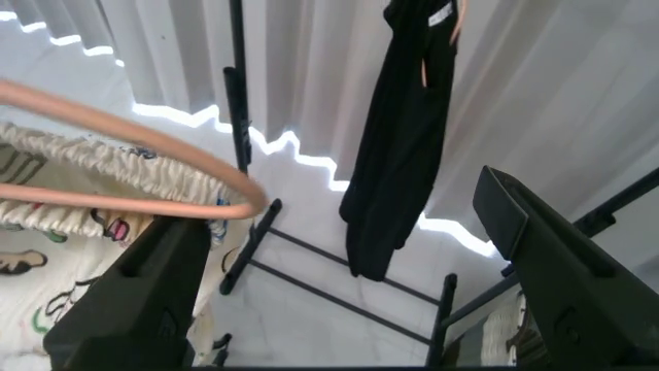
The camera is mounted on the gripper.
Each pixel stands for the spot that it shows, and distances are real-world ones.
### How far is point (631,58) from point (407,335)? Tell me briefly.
~98.8 centimetres

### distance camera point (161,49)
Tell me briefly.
Roughly 141.6 centimetres.

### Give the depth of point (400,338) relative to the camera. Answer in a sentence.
Its depth is about 111.6 centimetres.

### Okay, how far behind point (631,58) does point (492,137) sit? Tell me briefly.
About 31.4 centimetres.

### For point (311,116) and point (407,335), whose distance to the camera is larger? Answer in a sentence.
Point (311,116) is further.

